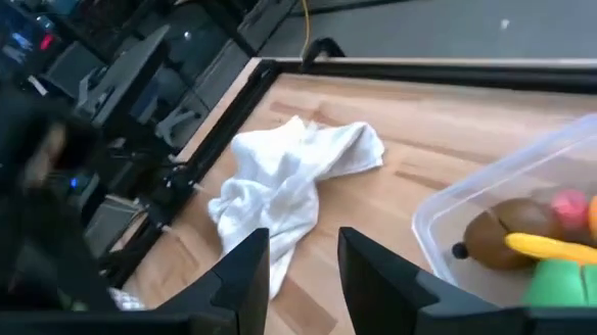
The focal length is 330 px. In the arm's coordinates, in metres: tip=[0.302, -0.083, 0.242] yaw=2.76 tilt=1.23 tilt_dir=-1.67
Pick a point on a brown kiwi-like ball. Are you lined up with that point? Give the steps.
Brown kiwi-like ball: at (518, 216)
Going straight down, the gripper lands: below the image
Offset right in the image ≈ 0.070 m
Offset up in the image ≈ 0.098 m
Image right, in the arm's axes = (cos(yaw), sin(yaw)) = (cos(2.76), sin(2.76)) = (-0.928, 0.372)
Image up, in the arm's axes = (-sin(yaw), cos(yaw)) = (-0.372, -0.928)
Move = offset right · image right + offset up · image up = 0.070 · (-0.928, 0.372) + 0.098 · (-0.372, -0.928) = (-0.101, -0.065) m
New position = tip + move = (0.302, -0.083) + (-0.101, -0.065) = (0.201, -0.148) m
Distance to move = √((-0.101)² + (-0.065)²) = 0.120 m
Lined up (within 0.02 m)? 0.120 ≥ 0.02, so no
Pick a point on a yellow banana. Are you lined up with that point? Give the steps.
Yellow banana: at (539, 246)
Going straight down, the gripper lands: below the image
Offset right in the image ≈ 0.071 m
Offset up in the image ≈ 0.068 m
Image right, in the arm's axes = (cos(yaw), sin(yaw)) = (cos(2.76), sin(2.76)) = (-0.928, 0.372)
Image up, in the arm's axes = (-sin(yaw), cos(yaw)) = (-0.372, -0.928)
Move = offset right · image right + offset up · image up = 0.071 · (-0.928, 0.372) + 0.068 · (-0.372, -0.928) = (-0.091, -0.037) m
New position = tip + move = (0.302, -0.083) + (-0.091, -0.037) = (0.211, -0.120) m
Distance to move = √((-0.091)² + (-0.037)²) = 0.098 m
Lined up (within 0.02 m)? 0.098 ≥ 0.02, so no
